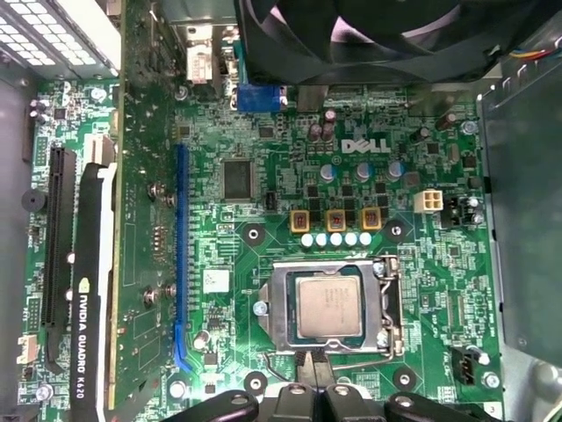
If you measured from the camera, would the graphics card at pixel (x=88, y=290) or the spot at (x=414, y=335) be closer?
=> The graphics card at pixel (x=88, y=290)
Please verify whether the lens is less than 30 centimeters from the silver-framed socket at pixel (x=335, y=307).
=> Yep
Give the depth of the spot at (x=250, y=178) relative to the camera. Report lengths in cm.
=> 18.5 centimeters
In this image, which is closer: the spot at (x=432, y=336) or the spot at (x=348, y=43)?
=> The spot at (x=348, y=43)
